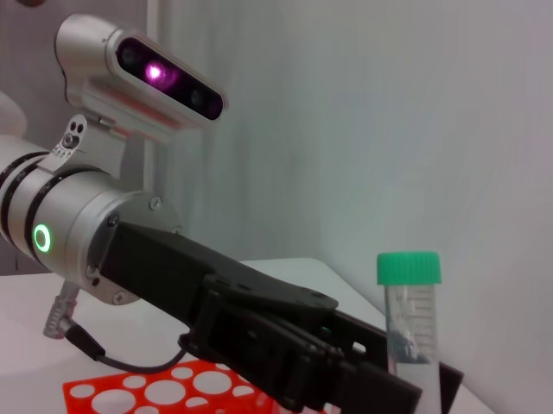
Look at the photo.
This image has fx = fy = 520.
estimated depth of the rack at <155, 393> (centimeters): 45.6
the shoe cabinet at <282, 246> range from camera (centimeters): not in this picture
